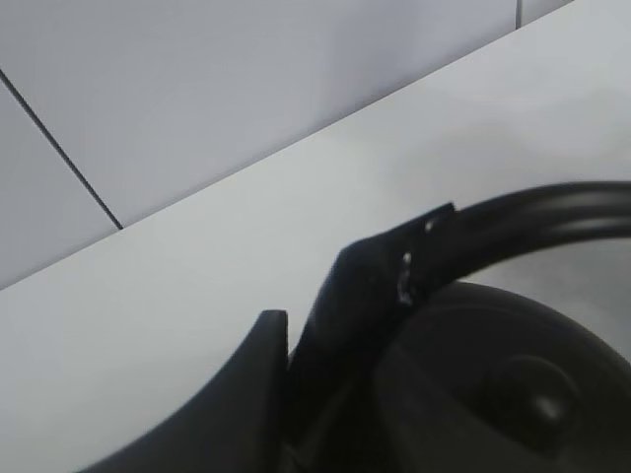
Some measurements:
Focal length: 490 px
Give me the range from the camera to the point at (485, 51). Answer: Its depth is about 45.5 cm.
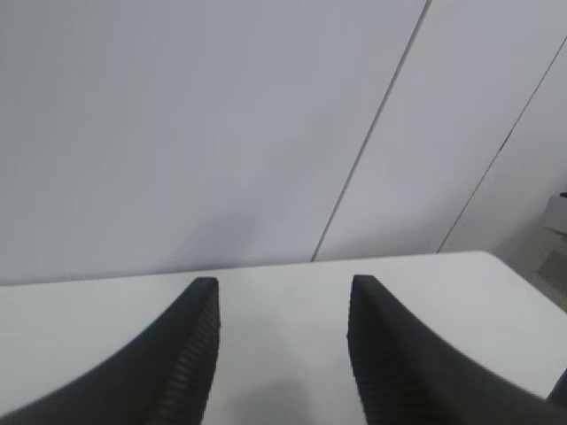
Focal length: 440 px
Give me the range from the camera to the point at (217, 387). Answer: Its depth is about 41.0 cm.
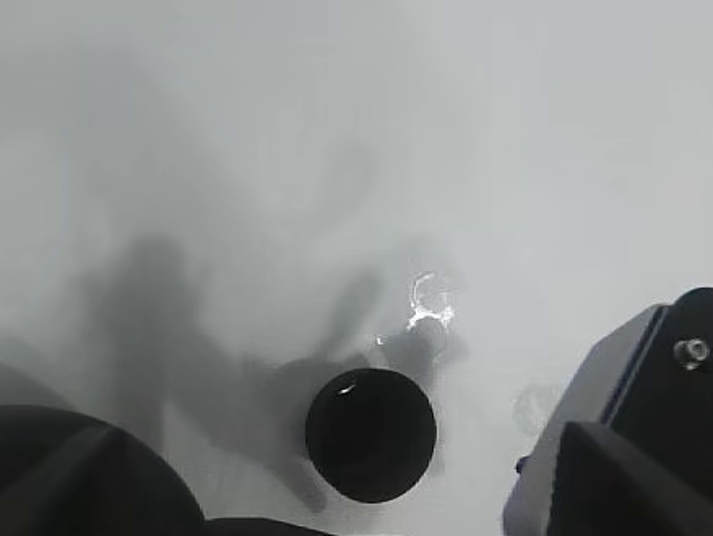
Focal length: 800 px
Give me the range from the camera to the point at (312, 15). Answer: Its depth is about 34.6 cm.
